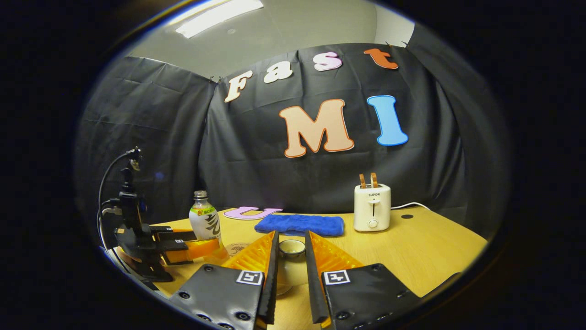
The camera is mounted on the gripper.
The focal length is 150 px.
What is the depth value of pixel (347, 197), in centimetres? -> Around 68.0 cm.
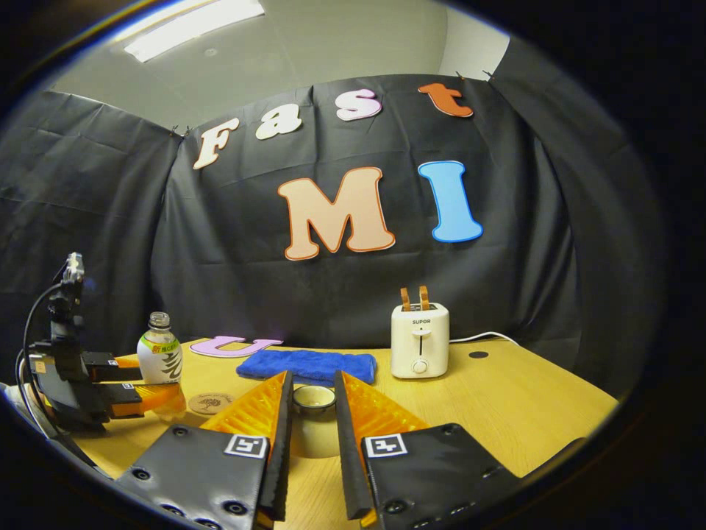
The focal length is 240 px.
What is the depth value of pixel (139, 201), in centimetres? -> Around 81.2 cm.
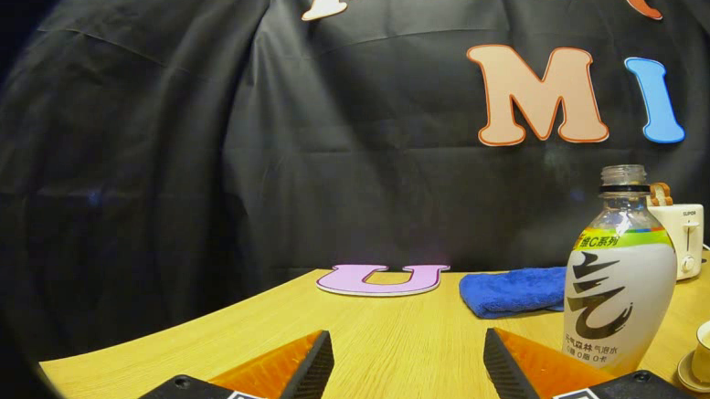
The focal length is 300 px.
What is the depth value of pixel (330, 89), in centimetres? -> Around 81.8 cm.
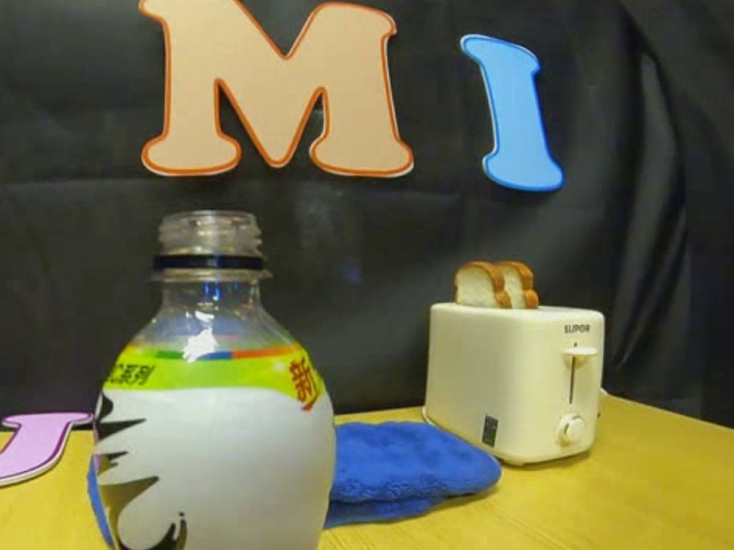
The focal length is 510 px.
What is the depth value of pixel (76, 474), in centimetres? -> Around 37.7 cm.
